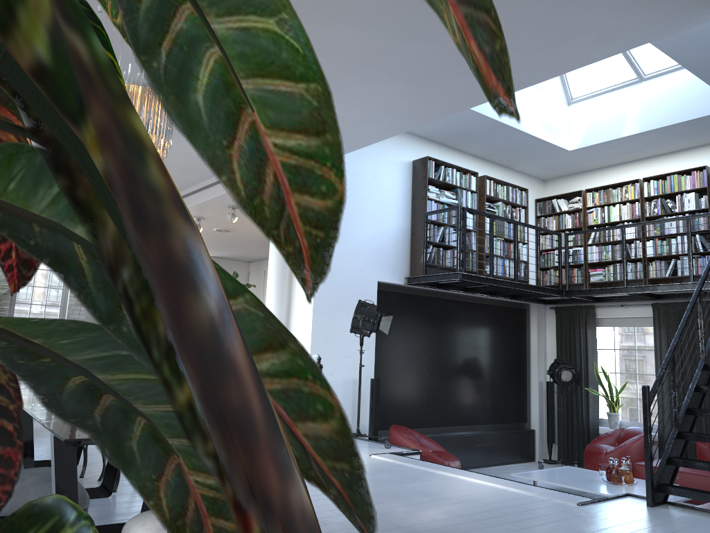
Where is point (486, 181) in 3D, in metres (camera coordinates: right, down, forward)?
(1.93, -0.88, 9.01)

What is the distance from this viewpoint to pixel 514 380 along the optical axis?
31.1ft

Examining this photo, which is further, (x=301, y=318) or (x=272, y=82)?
(x=301, y=318)

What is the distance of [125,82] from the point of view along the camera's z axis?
3337mm

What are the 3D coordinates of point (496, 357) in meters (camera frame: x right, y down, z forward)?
(2.13, 1.75, 9.26)

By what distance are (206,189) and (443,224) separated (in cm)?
335

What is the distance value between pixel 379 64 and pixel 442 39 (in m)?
0.64

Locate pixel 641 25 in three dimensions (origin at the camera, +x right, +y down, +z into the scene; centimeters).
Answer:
(200, -151, 429)

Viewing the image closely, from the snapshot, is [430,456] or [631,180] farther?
[631,180]

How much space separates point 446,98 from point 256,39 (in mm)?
5021

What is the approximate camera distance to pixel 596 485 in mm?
6515

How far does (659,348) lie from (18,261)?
28.9ft

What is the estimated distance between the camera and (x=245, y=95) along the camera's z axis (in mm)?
854

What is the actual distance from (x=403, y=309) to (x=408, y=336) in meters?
0.36

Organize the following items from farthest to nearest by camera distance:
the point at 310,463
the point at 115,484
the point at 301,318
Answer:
the point at 301,318 → the point at 115,484 → the point at 310,463

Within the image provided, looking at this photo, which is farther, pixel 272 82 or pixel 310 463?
pixel 272 82

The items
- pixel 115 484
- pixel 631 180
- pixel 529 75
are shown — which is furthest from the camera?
pixel 631 180

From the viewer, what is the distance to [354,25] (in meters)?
4.46

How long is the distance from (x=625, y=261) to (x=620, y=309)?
123cm

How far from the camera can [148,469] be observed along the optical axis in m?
1.04

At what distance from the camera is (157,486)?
1040 millimetres

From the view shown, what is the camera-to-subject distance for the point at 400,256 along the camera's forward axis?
26.6ft

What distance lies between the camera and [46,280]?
12.2 metres
